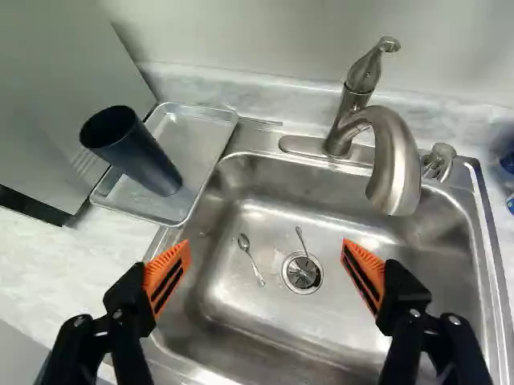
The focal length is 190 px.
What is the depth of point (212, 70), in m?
0.46
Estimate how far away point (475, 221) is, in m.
0.35
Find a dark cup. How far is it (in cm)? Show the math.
Pixel: (137, 155)
Edge pixels: (121, 172), (149, 132)
Span in the image = sqrt((149 - 121)^2 + (172 - 132)^2) = 49 px
Real span: about 8.4 cm
Distance = focal length * real span / span in the image = 190 * 8.4 / 49 = 32.6 cm
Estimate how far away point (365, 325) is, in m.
0.47
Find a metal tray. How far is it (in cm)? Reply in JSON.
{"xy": [210, 132], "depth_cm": 49.2}
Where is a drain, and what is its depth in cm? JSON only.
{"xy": [303, 273], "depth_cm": 53.5}
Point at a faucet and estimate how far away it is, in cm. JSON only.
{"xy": [391, 160], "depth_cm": 19.1}
